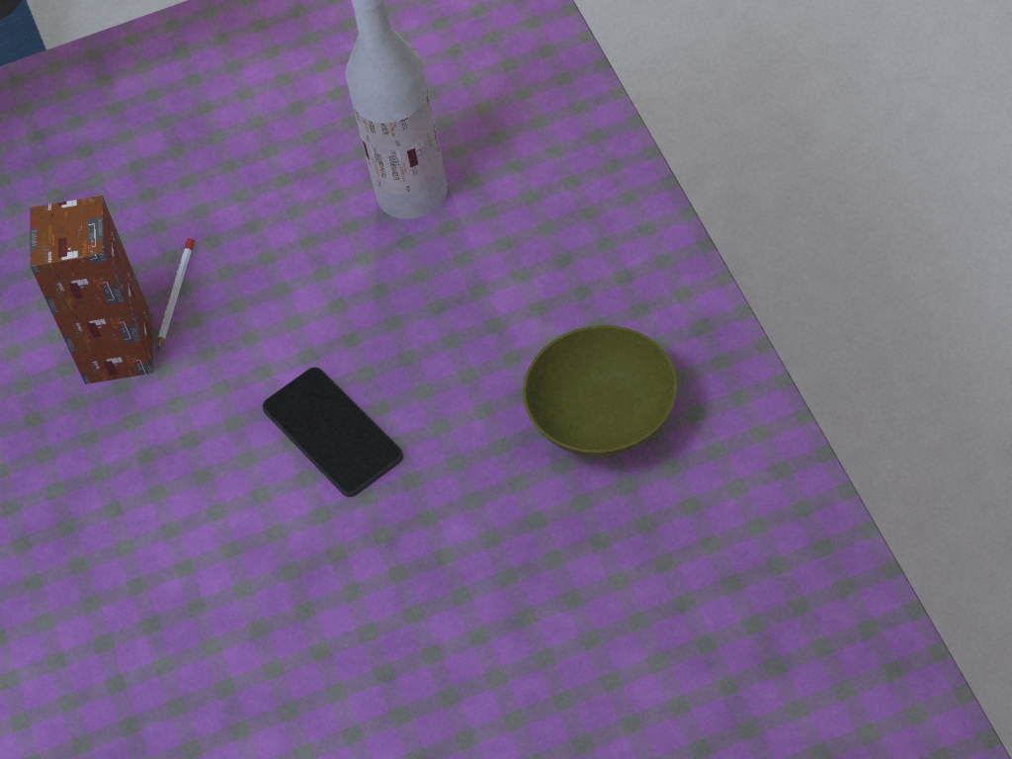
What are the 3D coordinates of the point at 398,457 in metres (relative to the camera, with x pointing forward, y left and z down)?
(2.147, 0.103, 0.074)

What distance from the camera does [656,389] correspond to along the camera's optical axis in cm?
214.8

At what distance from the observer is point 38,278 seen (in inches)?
82.95

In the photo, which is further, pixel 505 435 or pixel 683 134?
pixel 683 134

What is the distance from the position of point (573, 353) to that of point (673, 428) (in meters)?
0.12

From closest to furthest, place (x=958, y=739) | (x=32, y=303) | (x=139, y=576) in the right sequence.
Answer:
(x=958, y=739), (x=139, y=576), (x=32, y=303)

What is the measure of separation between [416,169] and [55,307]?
1.276 ft

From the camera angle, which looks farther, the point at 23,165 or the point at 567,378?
the point at 23,165

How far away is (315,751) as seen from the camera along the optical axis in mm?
1987

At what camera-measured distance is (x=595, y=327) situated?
7.093ft

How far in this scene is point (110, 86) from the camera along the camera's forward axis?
8.149ft

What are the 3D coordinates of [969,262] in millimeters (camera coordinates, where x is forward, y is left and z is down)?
(3303, -682, -173)

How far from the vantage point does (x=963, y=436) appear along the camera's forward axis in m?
3.13

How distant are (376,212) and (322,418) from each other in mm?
264

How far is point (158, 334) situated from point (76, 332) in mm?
111

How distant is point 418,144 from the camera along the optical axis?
2242mm

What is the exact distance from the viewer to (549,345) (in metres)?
2.16
